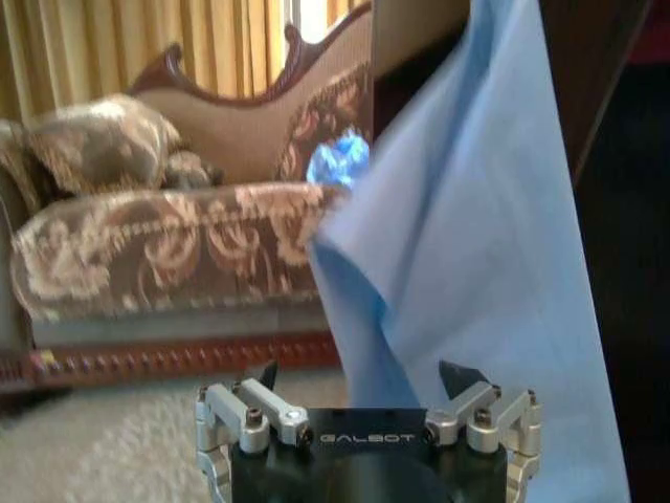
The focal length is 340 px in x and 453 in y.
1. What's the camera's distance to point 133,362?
95.3 cm.
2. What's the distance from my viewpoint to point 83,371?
93.7 cm.
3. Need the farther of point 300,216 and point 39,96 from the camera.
Point 39,96.
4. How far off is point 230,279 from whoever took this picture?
87.3 cm.
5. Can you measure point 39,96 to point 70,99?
19.6 cm.
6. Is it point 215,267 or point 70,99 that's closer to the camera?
Point 215,267.
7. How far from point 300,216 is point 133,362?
57.1 cm.
